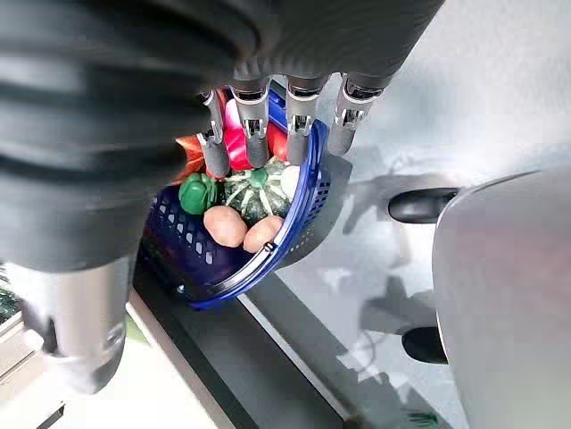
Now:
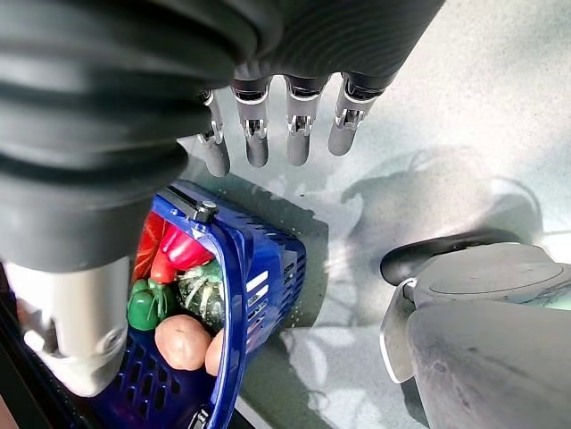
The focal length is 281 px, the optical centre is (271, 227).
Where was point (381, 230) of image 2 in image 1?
[398, 175]
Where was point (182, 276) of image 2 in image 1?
[228, 178]
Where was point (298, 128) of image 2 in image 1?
on the gripper
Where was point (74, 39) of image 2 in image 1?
on the gripper
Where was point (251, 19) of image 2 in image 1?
on the gripper
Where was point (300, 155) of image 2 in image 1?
on the gripper
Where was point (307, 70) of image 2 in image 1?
on the gripper
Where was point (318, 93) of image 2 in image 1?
on the gripper
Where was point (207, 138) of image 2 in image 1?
on the gripper
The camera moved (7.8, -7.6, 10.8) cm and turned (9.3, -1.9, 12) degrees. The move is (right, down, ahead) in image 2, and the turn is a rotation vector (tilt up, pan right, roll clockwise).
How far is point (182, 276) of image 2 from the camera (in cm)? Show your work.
Match in image 1: (228, 178)
Lens distortion: small
Without the rotation = (228, 178) rotated by (-9.3, 1.9, -12) degrees = (234, 233)
Disparity in x = 234 − 182 = 52 px
Pixels from centre = 234 − 271 = -37 px
Depth = (focal length × move right − pixels from centre × move ahead) / disparity = (281 × 7.8 − (-37) × 10.8) / 52 = (2191.8 − (-399.6)) / 52 = 2591.4 / 52 = 49.8 cm
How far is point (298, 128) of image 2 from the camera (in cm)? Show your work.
Match in image 1: it moves with the camera, so can't triangulate
Depth ≈ 16.5 cm
